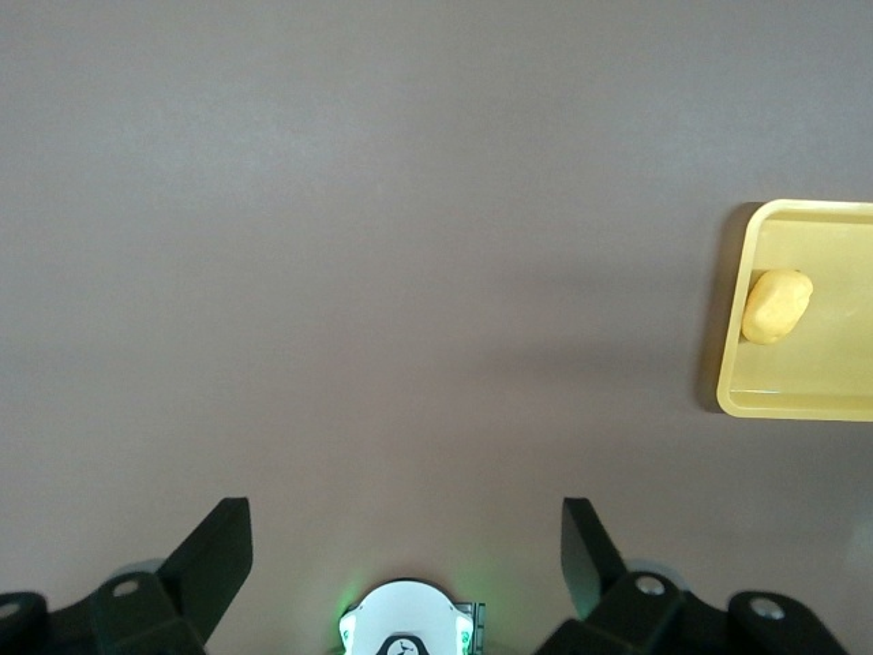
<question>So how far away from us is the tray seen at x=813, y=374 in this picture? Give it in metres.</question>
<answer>The tray seen at x=813, y=374 has a depth from the camera of 0.659 metres.</answer>
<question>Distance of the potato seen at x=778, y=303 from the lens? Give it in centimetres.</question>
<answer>The potato seen at x=778, y=303 appears at a camera distance of 59.9 centimetres.</answer>
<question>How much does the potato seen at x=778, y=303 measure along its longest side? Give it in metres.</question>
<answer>The estimate for the length of the potato seen at x=778, y=303 is 0.090 metres.</answer>
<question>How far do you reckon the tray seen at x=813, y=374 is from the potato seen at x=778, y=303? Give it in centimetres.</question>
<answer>As the crow flies, the tray seen at x=813, y=374 to the potato seen at x=778, y=303 is 13.5 centimetres.</answer>
